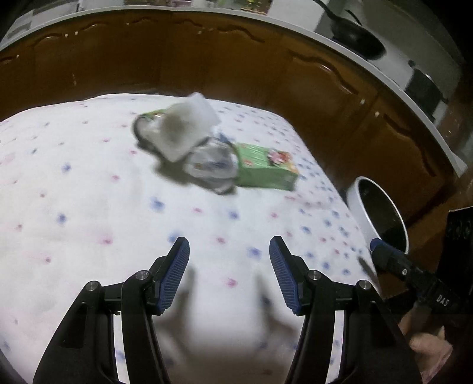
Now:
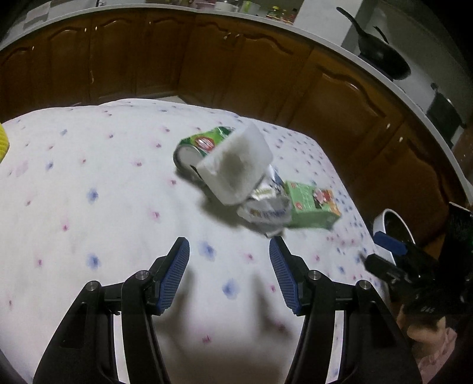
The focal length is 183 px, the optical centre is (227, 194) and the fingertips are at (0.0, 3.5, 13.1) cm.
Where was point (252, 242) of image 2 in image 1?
[201, 197]
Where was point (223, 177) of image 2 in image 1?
[165, 135]
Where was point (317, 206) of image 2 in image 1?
[271, 164]
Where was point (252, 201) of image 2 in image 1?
[193, 155]
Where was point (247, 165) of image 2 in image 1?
[188, 125]
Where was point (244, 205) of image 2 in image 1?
[188, 161]
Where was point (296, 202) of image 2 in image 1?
[244, 159]
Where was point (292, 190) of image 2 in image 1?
[242, 150]
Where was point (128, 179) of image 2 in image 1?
[96, 153]
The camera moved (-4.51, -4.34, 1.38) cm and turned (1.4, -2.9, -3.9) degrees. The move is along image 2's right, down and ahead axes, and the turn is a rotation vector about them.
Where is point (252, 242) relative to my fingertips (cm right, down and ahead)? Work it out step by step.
Match in image 1: (201, 197)
Lens distortion: small
Corrected for the turn = (201, 197) rotated by (-1.4, 2.9, 3.9) degrees = (210, 200)
Shift in x = 210 - 252 = -42 px
Pixels from centre = 210 - 227 = -17 px
Depth = (focal length · move right - pixels from centre · move ahead) / shift = (183 · (-4.51) - (-17) · 1.38) / (-42) = (-825.33 - (-23.46)) / (-42) = -801.87 / (-42) = 19.1 cm
Right of the camera ≈ 2.7 cm
Down from the camera ≈ 5.2 cm
From the fingertips = (right, down, depth) - fingertips = (2.7, 5.2, 19.1) - (0.0, 3.5, 13.1) = (2.7, 1.7, 6.0) cm
Would closing now pinch that exact spot? no
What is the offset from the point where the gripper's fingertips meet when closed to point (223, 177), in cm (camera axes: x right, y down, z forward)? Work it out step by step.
Match in image 1: (165, 135)
Lens distortion: too large to triangulate
Estimated depth ≈ 15.5 cm
Right of the camera = (x - centre x) · depth / focal length = (223 - 227) · 15.5 / 183 = -0.3 cm
Down from the camera = (y - centre y) · depth / focal length = (177 - 194) · 15.5 / 183 = -1.4 cm
From the fingertips = (right, down, depth) - fingertips = (-0.3, -1.4, 15.5) - (0.0, 3.5, 13.1) = (-0.3, -4.9, 2.4) cm
Would closing now pinch that exact spot? no
